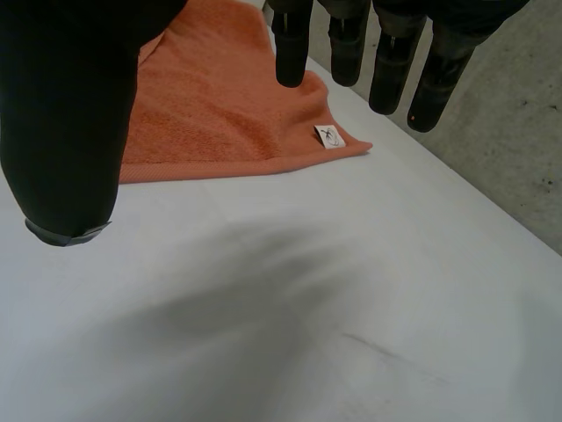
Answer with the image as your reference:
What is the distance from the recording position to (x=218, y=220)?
0.821ft

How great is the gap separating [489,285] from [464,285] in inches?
1.68

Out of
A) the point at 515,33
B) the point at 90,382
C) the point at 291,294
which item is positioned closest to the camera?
the point at 90,382

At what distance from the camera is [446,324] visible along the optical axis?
0.273 metres

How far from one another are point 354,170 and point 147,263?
286mm

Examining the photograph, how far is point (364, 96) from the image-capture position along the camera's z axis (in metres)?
0.756

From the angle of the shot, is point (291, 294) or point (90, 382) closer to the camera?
point (90, 382)

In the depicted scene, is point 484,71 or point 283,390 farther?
point 484,71

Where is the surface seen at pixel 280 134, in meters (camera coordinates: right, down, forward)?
(0.003, -0.080, 0.381)

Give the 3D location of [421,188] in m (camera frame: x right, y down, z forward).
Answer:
(0.199, -0.027, 0.481)

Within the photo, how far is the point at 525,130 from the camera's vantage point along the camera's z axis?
1.850 ft

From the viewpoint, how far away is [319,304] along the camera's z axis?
0.231 m

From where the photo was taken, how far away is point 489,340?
0.925 feet

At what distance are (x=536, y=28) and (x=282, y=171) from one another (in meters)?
0.510

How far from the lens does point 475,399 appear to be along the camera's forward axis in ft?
0.745

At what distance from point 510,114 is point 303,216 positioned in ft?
1.606

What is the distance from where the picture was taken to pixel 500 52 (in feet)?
1.881

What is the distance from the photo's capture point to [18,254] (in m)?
0.173

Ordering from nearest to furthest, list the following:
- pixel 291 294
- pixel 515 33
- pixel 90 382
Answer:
pixel 90 382 → pixel 291 294 → pixel 515 33

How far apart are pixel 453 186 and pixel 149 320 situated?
1.741 feet

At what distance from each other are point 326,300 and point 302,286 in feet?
0.063

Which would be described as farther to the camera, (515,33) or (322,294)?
(515,33)

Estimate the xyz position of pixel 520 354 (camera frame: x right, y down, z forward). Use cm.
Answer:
(20.3, 12.3, 28.6)
